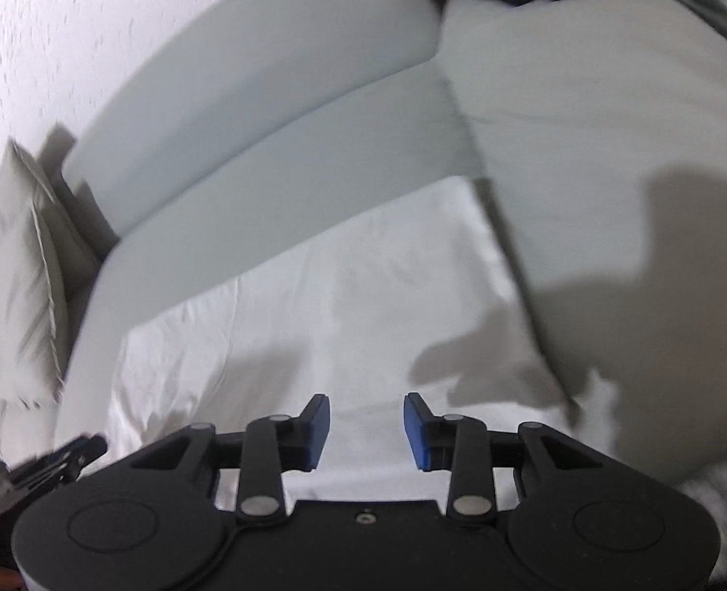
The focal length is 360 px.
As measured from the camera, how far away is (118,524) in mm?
40

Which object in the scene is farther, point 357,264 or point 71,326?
point 71,326

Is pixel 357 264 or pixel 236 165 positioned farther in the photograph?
pixel 236 165

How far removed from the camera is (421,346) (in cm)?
19.3

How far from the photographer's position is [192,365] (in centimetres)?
29.4

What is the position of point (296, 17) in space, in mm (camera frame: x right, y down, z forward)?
(-99, -413, 408)

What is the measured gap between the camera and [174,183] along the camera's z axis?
618 millimetres

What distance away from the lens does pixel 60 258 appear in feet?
2.103

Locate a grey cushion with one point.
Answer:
(24,291)

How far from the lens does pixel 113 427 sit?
0.305 metres

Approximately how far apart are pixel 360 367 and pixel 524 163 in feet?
0.609

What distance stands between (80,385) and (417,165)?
1.958ft

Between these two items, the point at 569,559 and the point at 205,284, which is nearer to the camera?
the point at 569,559

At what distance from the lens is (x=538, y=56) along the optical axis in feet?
0.760

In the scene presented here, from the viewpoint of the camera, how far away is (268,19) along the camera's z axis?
1.348 ft

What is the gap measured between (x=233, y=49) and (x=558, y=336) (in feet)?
1.914

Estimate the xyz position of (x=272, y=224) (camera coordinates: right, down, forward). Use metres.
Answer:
(-0.091, -0.072, 0.350)

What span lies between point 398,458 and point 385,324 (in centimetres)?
8.0
